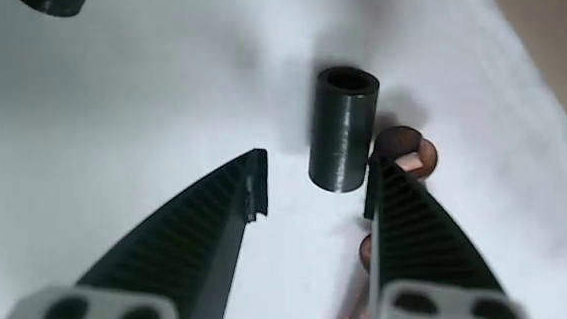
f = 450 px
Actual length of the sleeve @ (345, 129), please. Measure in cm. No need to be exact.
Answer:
around 4 centimeters
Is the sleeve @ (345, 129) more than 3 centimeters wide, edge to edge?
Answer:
no
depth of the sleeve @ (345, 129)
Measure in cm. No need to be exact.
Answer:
around 12 centimeters
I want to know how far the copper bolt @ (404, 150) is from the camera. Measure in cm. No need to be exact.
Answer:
around 13 centimeters
